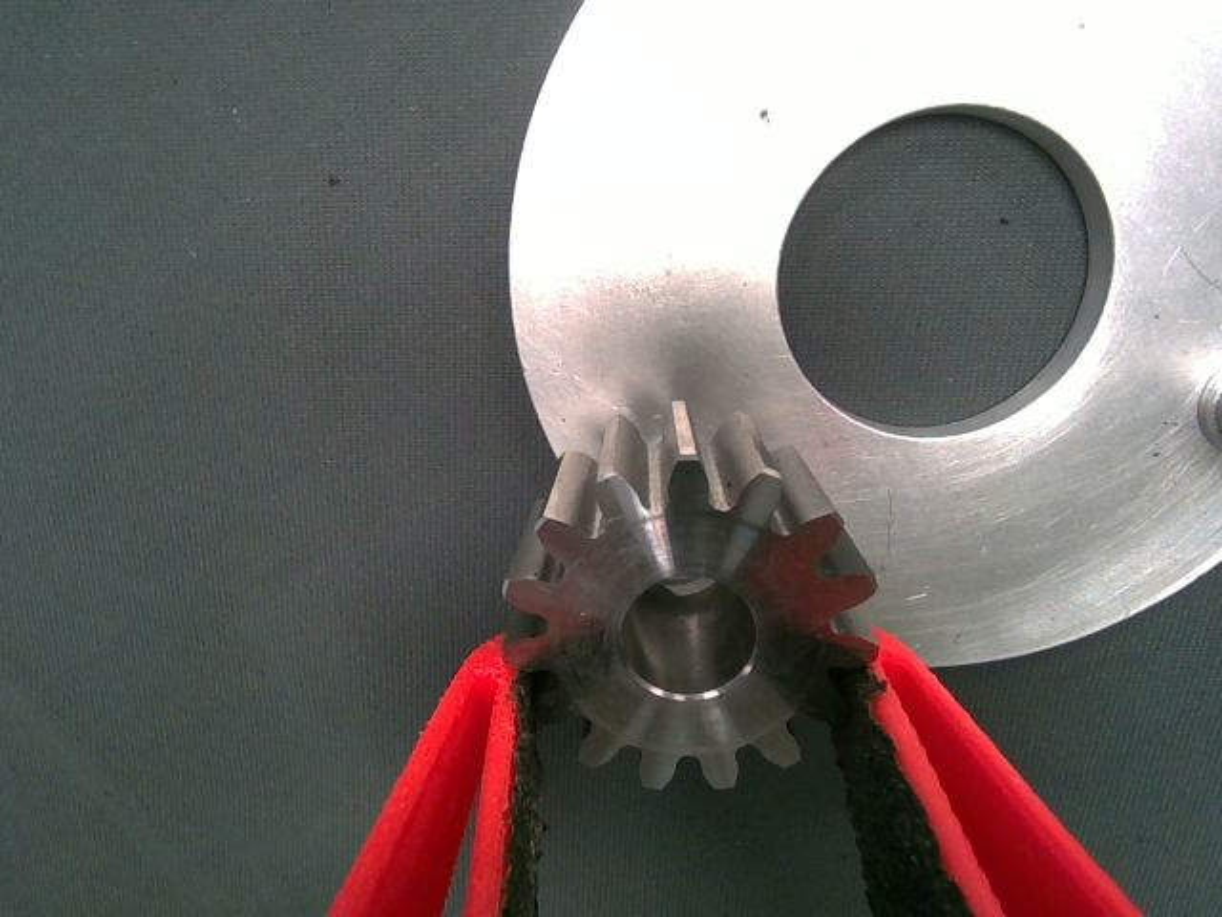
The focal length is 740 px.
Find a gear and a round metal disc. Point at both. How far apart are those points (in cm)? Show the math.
Gear: at (684, 572), depth ~ 7.8 cm
Round metal disc: at (1020, 526), depth ~ 12.3 cm
Difference in the image plane ~ 6.1 cm
Depth difference = 12.3 - 7.8 = 4.5 cm
Total distance = sqrt(difference in the image plane**2 + depth difference**2) = sqrt(6.1**2 + 4.5**2) = 7.6 cm
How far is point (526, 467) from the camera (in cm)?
13.3
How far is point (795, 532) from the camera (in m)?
0.075
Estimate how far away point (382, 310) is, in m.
0.127
